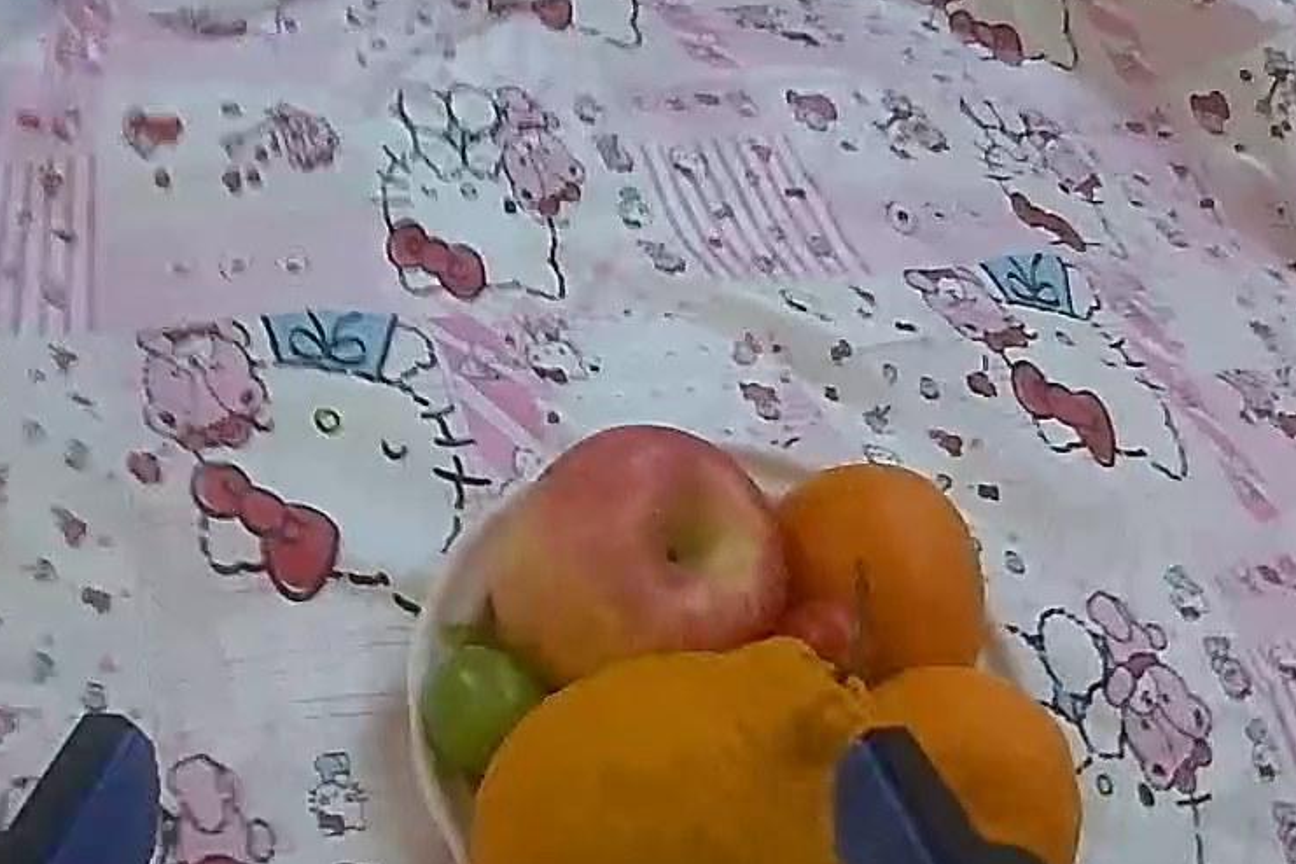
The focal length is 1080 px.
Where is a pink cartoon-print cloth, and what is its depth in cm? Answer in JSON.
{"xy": [119, 324], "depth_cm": 39.0}
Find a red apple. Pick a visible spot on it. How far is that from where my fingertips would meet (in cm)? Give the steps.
Where the fingertips would meet: at (489, 735), depth ≈ 13.1 cm
Red apple: at (644, 544), depth ≈ 28.1 cm
Ahead = object depth − fingertip depth = 28.1 − 13.1 = 15.0 cm
Right of the fingertips ≈ 4.0 cm
Down from the fingertips ≈ -1.1 cm
Distance = √(ahead² + right² + down²) = √(15.0² + 4.0² + (-1.1)²) = 15.6 cm
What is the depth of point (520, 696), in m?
0.274
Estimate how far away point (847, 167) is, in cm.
51.1
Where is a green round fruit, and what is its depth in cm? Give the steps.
Position in the image: (480, 688)
Edges: (434, 751), (509, 655)
Span in the image = √((509 − 434)² + (751 − 655)²) = 122 px
Actual span ≈ 3.3 cm
Distance from the camera = focal length × actual span ÷ span in the image = 1080 × 3.3 ÷ 122 = 29.2 cm
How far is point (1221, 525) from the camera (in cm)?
39.1
